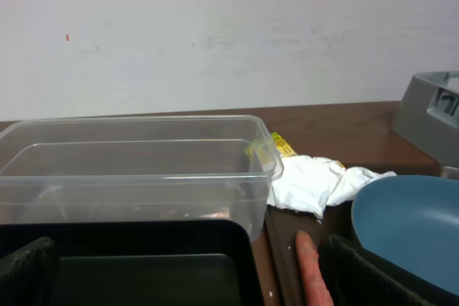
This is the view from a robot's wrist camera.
Horizontal direction for moving the orange carrot at [316, 292] to the black tray at [180, 263]? (left/right)
[A] right
[B] left
-> B
Compared with the white tissue at [316, 185], is the orange carrot at [316, 292] closer to the camera or farther from it?
[A] closer
[B] farther
-> A
State whether the fingertips appear to the right or left of the blue plate at [405, 209] in the image.
[A] right
[B] left
-> B
Relative position in the image: is the white tissue at [316, 185] right or left of the black tray at [180, 263]?
[A] right
[B] left
-> A
If the orange carrot at [316, 292] were slid to the blue plate at [405, 209], which way would it move in the image, down or up?
[A] up
[B] down
-> A
To get to the black tray at [180, 263], what vertical direction in the photo does the white tissue at [316, 185] need to move in?
[A] up
[B] down
-> B
